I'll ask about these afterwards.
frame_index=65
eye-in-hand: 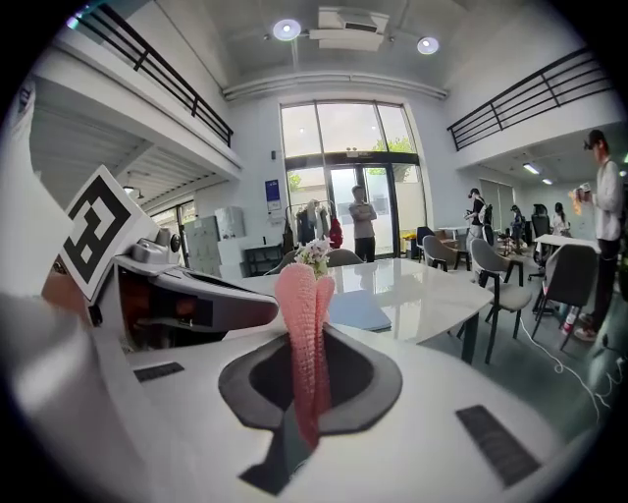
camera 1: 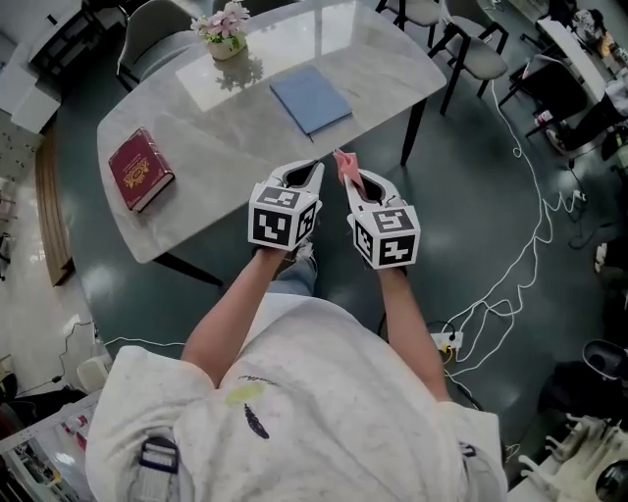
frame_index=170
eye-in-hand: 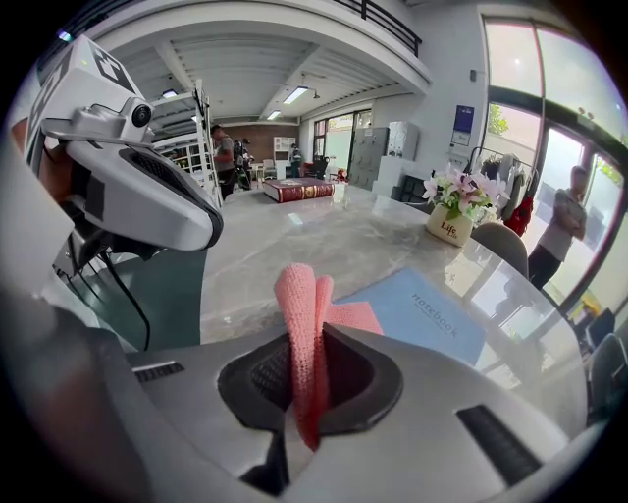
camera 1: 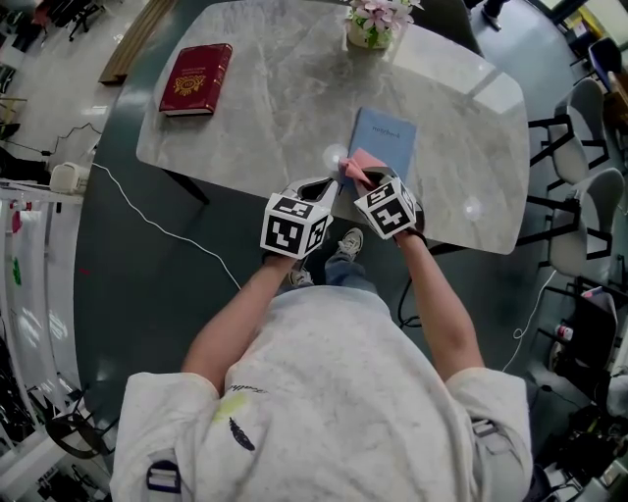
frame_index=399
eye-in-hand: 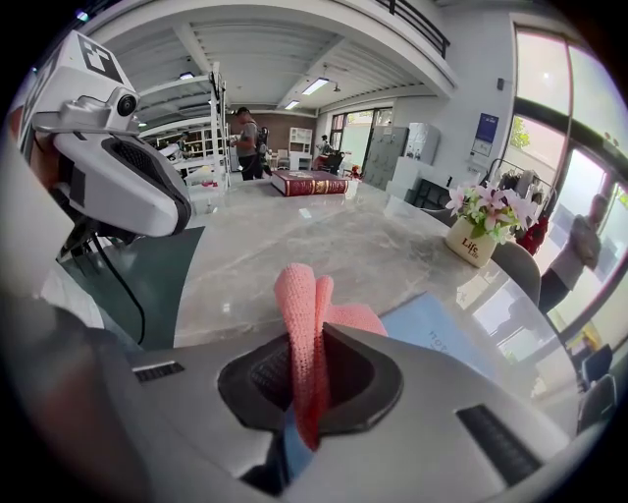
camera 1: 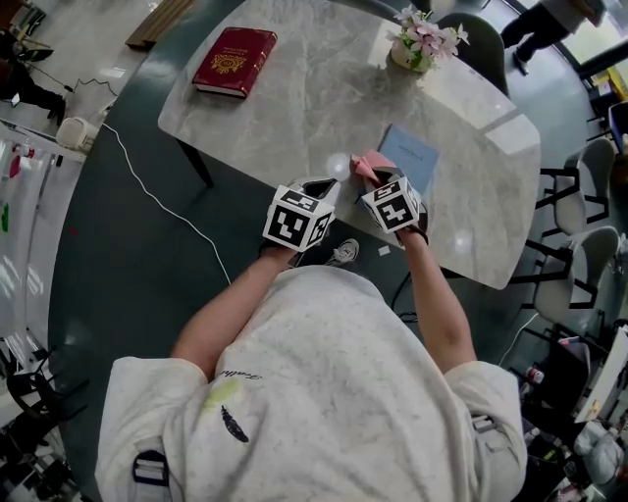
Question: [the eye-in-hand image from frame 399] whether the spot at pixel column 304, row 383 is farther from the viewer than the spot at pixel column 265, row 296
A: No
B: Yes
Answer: A

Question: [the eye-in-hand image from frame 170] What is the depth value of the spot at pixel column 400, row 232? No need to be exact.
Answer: 1ft

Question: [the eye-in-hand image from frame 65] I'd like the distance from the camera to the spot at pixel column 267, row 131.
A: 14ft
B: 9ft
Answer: B

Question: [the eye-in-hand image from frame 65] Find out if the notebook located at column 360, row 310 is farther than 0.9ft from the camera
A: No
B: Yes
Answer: B

